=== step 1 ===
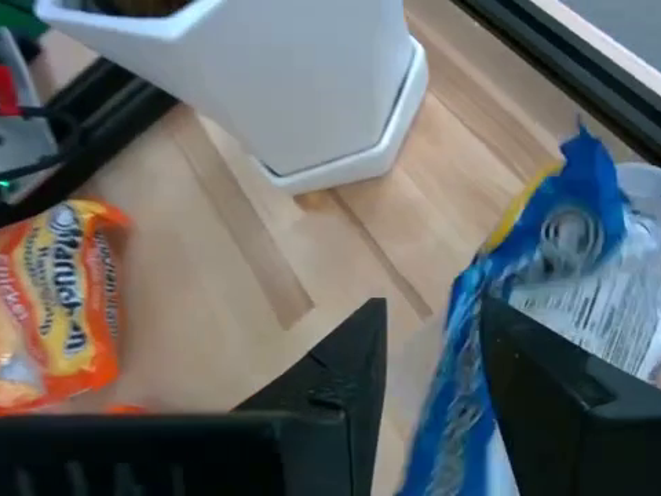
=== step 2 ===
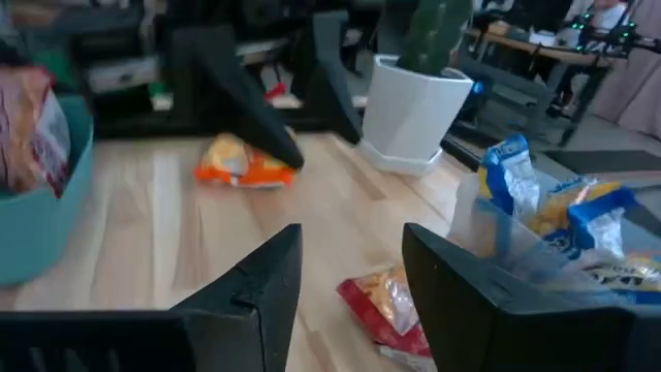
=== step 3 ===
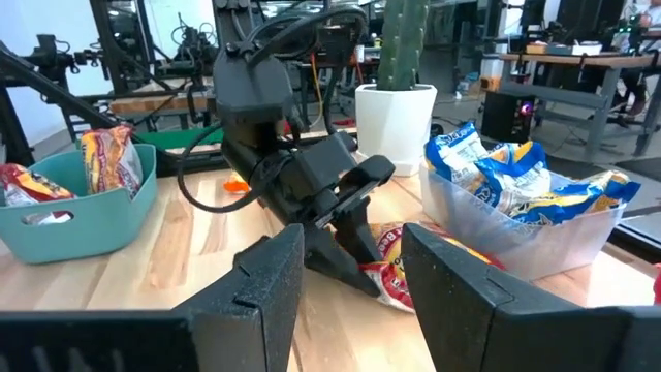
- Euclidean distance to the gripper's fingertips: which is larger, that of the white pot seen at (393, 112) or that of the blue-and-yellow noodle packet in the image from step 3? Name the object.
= white pot
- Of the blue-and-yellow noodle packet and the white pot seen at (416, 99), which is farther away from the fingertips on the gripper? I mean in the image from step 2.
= white pot
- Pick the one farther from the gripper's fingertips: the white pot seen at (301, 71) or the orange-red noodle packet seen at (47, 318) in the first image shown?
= orange-red noodle packet
